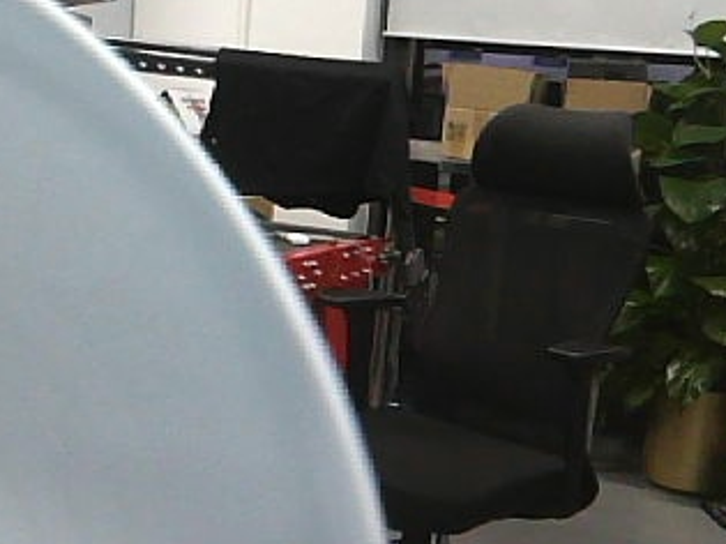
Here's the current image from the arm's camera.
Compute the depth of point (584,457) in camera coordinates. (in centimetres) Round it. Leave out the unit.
213
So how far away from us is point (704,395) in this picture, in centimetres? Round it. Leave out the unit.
316
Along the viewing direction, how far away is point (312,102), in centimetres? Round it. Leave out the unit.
252
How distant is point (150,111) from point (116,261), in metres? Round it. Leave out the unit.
0.02
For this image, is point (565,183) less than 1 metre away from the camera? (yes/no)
No.
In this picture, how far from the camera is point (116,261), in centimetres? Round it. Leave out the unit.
14
